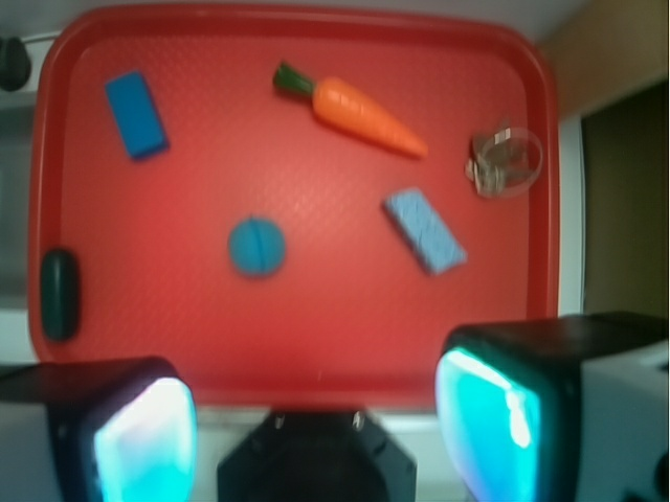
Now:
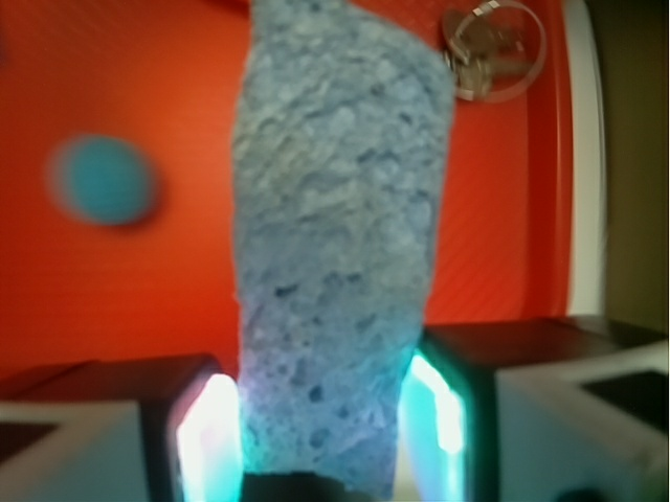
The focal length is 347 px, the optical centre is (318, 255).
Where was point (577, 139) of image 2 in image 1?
[565, 221]
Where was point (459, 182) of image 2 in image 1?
[481, 250]
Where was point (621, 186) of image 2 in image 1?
[597, 254]
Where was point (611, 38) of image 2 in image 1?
[593, 148]
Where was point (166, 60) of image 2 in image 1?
[294, 167]
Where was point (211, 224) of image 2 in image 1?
[317, 274]
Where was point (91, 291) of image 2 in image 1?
[233, 316]
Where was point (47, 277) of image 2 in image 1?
[204, 305]
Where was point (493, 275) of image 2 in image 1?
[505, 315]
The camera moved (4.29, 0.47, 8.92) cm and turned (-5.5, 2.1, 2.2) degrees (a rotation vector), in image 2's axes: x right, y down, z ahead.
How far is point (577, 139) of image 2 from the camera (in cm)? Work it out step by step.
In image 1: (565, 221)
Lens distortion: too large to triangulate
Estimated depth ≈ 19.2 cm
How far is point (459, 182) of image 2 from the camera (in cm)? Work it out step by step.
In image 1: (481, 250)
Lens distortion: small
With the camera's turn undone = (481, 250) rotated by (5.5, -2.1, -2.2) degrees = (466, 211)
Shift in y = 211 − 182 = 29 px
Pixels from centre = 211 − 255 = -44 px
Depth = (focal length × move down − pixels from centre × move ahead) / shift = (347 × 0.47 − (-44) × 8.92) / 29 = (163.09 − (-392.48)) / 29 = 555.57 / 29 = 19.2 cm
